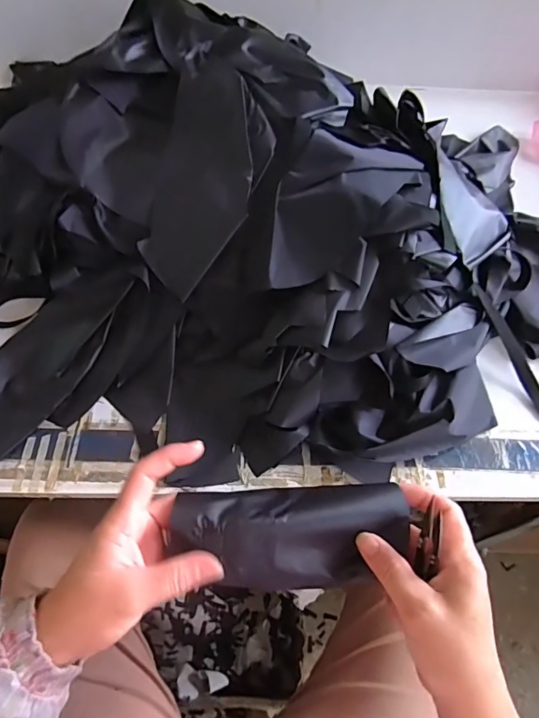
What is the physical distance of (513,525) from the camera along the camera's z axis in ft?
2.623

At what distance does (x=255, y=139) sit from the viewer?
0.565 m

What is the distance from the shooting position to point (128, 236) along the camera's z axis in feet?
1.873

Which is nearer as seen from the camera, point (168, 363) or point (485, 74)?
point (168, 363)

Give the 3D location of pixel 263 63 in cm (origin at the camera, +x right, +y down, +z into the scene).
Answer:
(-0.8, -38.0, 58.2)

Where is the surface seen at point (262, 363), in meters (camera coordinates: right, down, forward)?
(-0.008, 0.005, 0.533)

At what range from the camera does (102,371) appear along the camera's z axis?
0.558 meters

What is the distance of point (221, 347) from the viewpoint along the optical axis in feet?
1.800

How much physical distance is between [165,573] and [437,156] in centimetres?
55.4

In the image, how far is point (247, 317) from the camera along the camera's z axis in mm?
540

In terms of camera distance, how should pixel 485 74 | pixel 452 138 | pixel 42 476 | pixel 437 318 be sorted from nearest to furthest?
pixel 42 476 < pixel 437 318 < pixel 452 138 < pixel 485 74

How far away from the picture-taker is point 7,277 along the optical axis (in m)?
0.601

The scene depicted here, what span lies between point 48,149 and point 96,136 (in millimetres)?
63

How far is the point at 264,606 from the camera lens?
920 mm

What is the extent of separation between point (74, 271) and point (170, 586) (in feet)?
1.357

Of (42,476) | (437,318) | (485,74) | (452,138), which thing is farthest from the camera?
(485,74)

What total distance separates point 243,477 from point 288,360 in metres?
0.143

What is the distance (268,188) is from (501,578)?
3.569ft

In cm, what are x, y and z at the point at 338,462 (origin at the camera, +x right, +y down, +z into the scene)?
(7.8, 11.7, 51.4)

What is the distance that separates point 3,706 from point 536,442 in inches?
22.22

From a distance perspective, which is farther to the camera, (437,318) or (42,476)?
(437,318)

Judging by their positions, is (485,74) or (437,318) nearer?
(437,318)

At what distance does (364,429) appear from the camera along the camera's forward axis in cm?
52.2
